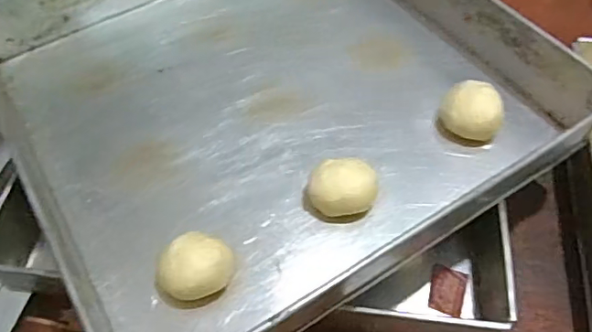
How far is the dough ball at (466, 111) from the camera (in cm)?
44.9
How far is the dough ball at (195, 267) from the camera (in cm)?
37.0
